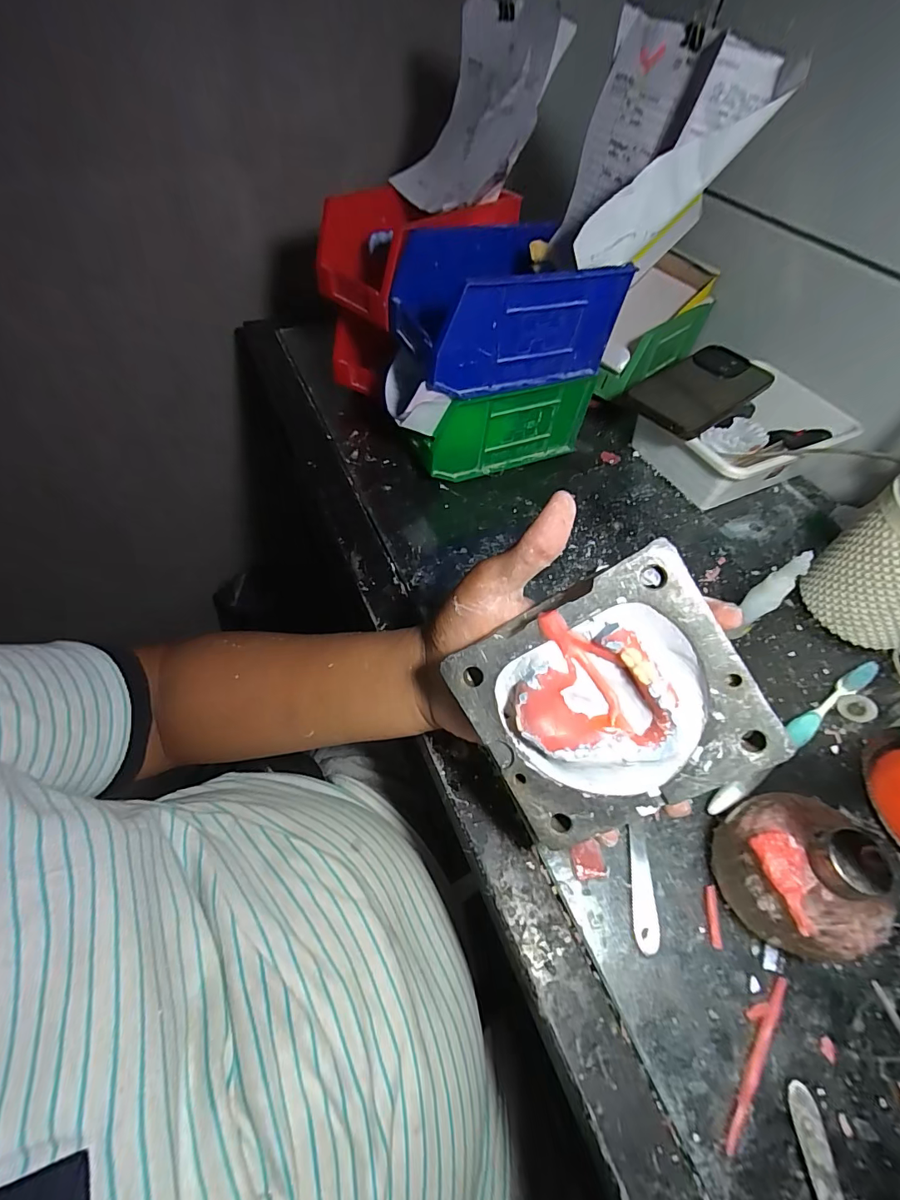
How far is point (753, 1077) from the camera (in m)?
0.23
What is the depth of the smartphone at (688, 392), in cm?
46.3
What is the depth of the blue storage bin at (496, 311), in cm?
39.0
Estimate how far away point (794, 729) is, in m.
0.32
